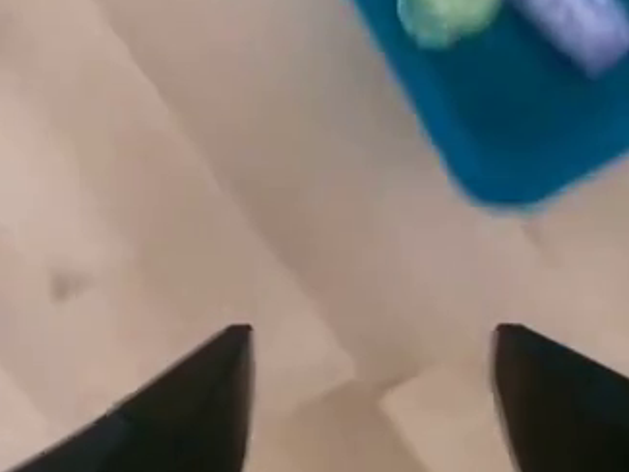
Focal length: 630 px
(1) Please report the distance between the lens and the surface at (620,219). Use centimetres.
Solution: 25.0
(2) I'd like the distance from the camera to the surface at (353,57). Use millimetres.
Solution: 240
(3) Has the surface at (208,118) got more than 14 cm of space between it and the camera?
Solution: Yes.
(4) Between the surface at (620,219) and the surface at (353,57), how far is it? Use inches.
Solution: 5.0
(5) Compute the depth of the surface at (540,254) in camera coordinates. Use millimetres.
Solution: 257
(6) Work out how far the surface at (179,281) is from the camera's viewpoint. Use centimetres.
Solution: 27.4
